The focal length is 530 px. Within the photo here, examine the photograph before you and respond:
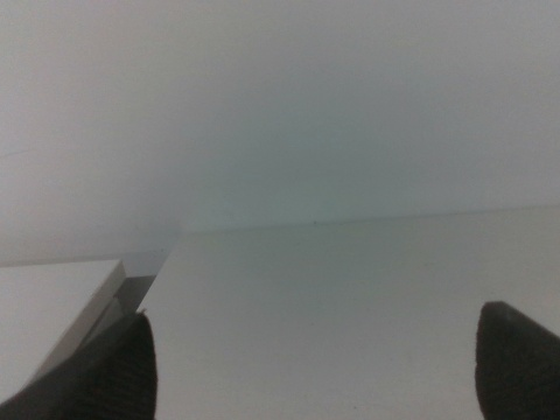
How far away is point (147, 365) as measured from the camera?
114 mm

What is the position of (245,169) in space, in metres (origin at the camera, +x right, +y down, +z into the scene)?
(-0.042, -0.049, 0.643)

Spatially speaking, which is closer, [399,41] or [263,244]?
[399,41]

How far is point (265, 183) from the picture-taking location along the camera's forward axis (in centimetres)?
64.9

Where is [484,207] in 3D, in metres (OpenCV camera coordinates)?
(0.251, -0.004, 0.638)

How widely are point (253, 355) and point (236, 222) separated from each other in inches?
10.20

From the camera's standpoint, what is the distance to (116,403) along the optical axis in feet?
0.322

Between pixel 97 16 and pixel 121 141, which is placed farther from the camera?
pixel 121 141

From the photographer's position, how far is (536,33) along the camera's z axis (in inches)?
21.71

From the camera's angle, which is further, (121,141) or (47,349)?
(121,141)

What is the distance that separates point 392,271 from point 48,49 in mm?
446

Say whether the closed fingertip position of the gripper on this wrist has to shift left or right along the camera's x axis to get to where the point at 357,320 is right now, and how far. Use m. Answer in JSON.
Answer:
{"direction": "right", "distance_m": 0.060}

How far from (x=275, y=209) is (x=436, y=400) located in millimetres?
346

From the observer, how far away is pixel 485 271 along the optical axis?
1.680 ft

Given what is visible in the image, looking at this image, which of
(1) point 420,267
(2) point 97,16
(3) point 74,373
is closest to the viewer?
(3) point 74,373

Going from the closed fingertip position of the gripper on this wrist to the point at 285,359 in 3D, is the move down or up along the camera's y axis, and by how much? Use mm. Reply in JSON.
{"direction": "down", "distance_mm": 93}

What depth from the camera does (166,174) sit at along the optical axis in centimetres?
65.3

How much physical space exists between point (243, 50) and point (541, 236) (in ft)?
1.257

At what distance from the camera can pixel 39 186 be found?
26.43 inches

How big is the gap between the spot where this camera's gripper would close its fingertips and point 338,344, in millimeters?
333

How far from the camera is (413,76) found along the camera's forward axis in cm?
58.1

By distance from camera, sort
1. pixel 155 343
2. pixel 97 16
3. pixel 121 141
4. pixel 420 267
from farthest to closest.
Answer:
1. pixel 121 141
2. pixel 97 16
3. pixel 420 267
4. pixel 155 343

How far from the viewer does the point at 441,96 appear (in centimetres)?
58.7

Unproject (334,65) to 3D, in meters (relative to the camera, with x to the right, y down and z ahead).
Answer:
(0.060, -0.159, 0.583)

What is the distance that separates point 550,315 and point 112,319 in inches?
17.27

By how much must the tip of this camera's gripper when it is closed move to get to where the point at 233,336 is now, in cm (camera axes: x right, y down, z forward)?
(-5.0, 8.3, 35.1)

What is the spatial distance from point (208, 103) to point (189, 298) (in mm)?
224
